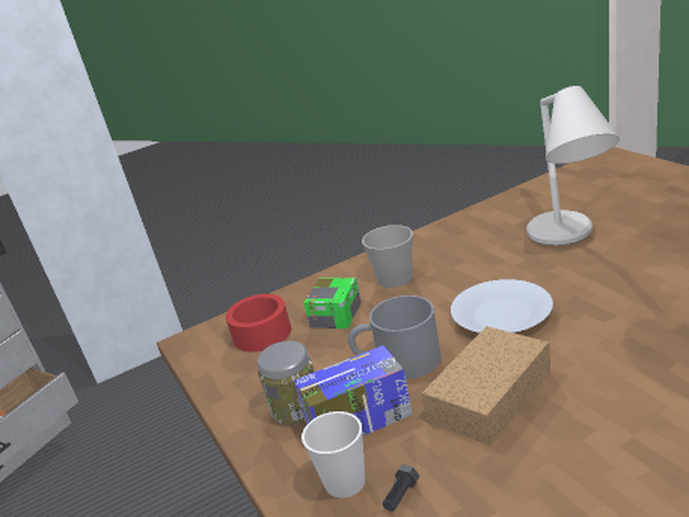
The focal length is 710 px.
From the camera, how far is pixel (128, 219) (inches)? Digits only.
97.5
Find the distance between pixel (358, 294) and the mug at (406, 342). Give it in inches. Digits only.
9.2
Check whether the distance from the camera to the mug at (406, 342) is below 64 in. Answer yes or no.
Yes
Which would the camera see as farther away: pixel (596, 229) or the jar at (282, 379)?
pixel (596, 229)
